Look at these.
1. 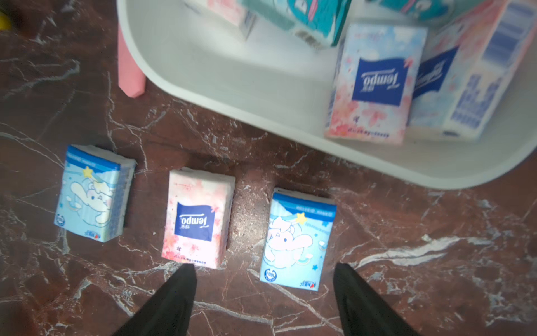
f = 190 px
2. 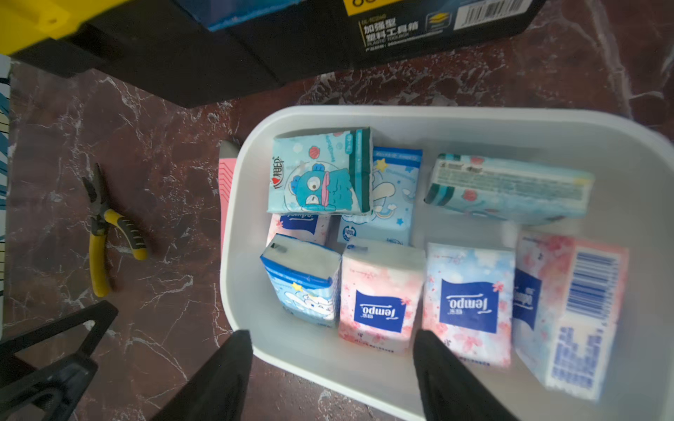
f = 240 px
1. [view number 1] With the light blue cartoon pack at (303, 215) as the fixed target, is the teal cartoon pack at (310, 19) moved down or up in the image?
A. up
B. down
B.
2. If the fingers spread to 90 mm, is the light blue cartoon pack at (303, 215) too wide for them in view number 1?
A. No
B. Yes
A.
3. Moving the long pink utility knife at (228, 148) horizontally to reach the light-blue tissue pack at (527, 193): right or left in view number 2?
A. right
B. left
A.
